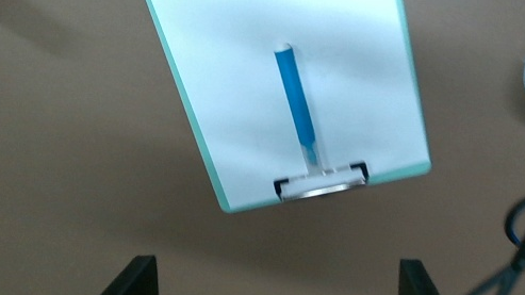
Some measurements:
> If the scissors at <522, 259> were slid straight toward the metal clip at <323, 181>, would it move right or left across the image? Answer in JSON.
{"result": "left"}
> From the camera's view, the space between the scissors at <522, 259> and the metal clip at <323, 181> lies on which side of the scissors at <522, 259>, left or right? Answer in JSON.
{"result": "left"}
